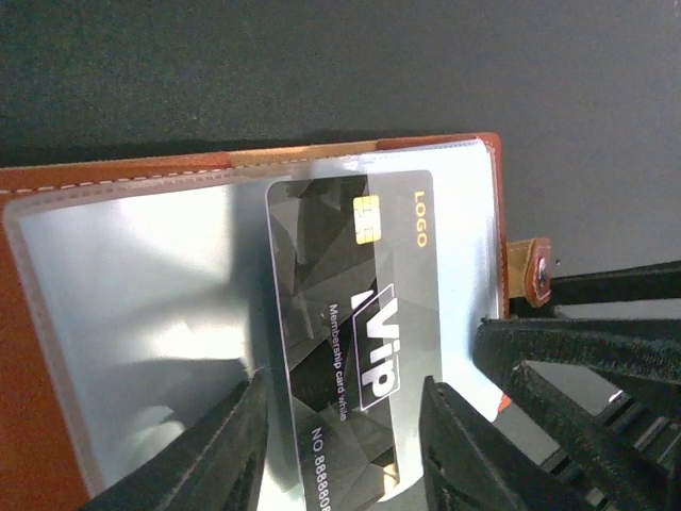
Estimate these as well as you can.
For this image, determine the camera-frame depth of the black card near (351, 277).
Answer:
10.1 centimetres
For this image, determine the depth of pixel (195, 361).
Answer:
8.6 centimetres
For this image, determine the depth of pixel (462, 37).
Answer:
14.2 centimetres
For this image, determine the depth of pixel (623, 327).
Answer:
10.3 centimetres
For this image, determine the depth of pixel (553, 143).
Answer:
18.2 centimetres
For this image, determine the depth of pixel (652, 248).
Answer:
26.2 centimetres
